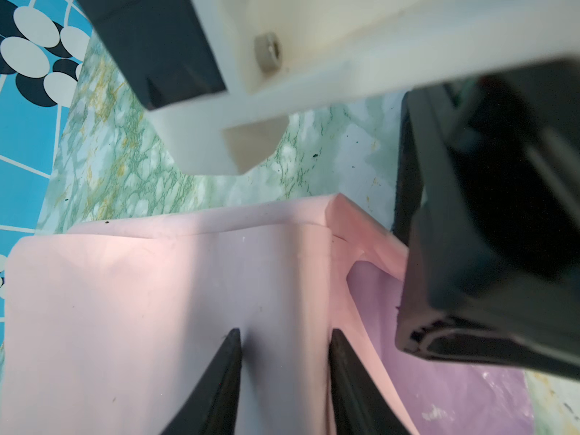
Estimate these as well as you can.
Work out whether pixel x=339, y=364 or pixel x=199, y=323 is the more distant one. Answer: Pixel x=199, y=323
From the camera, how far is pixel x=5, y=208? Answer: About 33.8 centimeters
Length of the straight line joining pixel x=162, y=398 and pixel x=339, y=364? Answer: About 8.2 centimeters
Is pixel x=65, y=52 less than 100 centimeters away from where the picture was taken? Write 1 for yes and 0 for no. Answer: 1
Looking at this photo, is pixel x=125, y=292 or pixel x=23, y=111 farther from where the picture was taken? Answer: Pixel x=23, y=111
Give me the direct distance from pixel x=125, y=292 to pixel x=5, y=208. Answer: About 39.5 centimeters
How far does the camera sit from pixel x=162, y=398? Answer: About 10.7 centimeters
